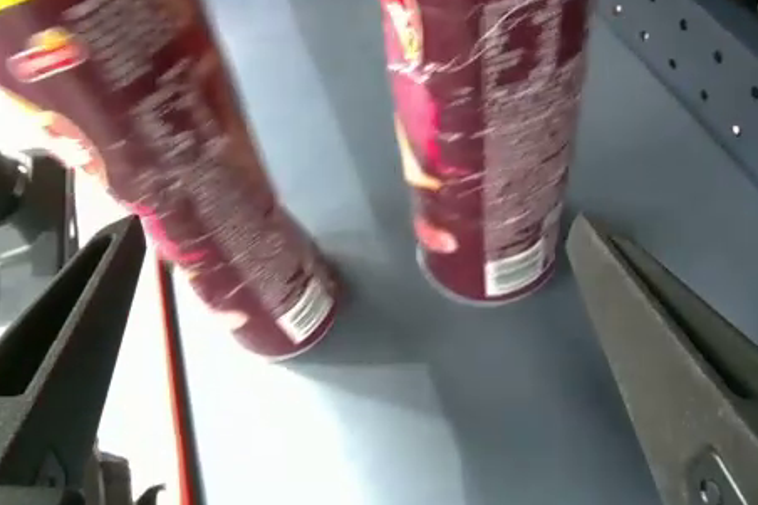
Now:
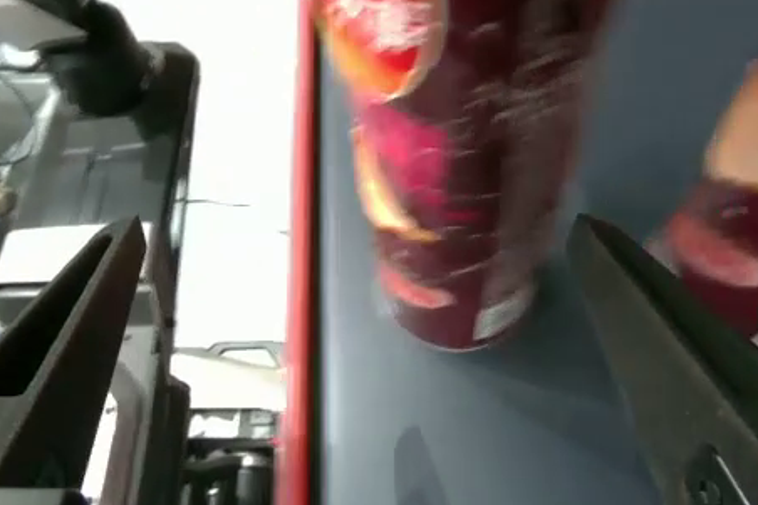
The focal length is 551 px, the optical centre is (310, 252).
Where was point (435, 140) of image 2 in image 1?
[143, 212]
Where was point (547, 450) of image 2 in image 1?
[373, 416]
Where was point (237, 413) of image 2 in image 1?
hidden
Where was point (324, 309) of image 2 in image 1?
[185, 351]
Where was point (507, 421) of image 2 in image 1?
[340, 403]
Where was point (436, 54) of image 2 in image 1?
[101, 165]
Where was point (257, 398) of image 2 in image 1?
hidden
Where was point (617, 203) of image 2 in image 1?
[389, 207]
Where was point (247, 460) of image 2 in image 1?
out of view
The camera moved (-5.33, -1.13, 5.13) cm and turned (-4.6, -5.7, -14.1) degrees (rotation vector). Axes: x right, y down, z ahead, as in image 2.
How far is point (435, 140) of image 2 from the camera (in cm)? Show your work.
In image 1: (143, 212)
Lens distortion: small
Corrected for the turn = (143, 212) rotated by (4.6, 5.7, 14.1) degrees = (219, 137)
Shift in x = 219 - 435 = -216 px
Pixels from centre = 219 - 310 = -91 px
Depth = (focal length * move right - pixels from centre * move ahead) / shift = (551 * (-5.33) - (-91) * 5.13) / (-216) = (-2936.83 - (-466.83)) / (-216) = -2470 / (-216) = 11.4 cm
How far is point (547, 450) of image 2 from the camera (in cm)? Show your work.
In image 1: (373, 416)
Lens distortion: small
Corrected for the turn = (373, 416) rotated by (4.6, 5.7, 14.1) degrees = (390, 388)
Shift in x = 390 - 547 = -157 px
Pixels from centre = 390 - 310 = 80 px
Depth = (focal length * move right - pixels from centre * move ahead) / shift = (551 * (-5.33) - 80 * 5.13) / (-157) = (-2936.83 - 410.4) / (-157) = -3347.23 / (-157) = 21.3 cm
